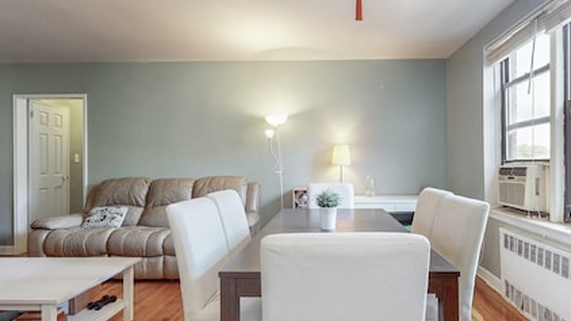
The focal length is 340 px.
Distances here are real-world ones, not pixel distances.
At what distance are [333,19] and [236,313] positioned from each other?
99.8 inches

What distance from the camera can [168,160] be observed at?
4.38 m

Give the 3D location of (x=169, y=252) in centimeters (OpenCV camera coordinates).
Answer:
(-106, 87, 334)

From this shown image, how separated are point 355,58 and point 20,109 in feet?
13.7

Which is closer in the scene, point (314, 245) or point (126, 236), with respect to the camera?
point (314, 245)

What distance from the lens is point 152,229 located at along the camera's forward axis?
11.6 feet

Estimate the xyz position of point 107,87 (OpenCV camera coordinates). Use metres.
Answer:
(-2.15, -0.90, 4.46)

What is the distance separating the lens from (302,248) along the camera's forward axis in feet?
3.14

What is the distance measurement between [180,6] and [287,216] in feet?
6.14

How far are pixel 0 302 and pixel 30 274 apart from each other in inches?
18.9

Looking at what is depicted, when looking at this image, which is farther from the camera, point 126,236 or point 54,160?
point 54,160

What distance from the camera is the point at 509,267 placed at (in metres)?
2.40

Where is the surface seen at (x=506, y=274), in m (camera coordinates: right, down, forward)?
(1.72, 0.88, 2.45)

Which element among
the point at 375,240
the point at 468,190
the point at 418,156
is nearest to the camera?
the point at 375,240

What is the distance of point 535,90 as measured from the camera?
2.43 meters

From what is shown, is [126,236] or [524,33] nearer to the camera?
[524,33]

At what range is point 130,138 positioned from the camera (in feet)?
14.6

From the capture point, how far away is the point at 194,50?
393 centimetres

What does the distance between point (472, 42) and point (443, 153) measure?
4.35ft

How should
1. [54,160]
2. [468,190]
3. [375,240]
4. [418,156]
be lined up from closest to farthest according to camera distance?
1. [375,240]
2. [468,190]
3. [418,156]
4. [54,160]

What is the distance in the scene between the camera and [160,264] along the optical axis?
335 centimetres

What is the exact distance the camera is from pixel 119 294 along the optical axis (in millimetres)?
3129

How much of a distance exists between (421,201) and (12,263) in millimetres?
2917
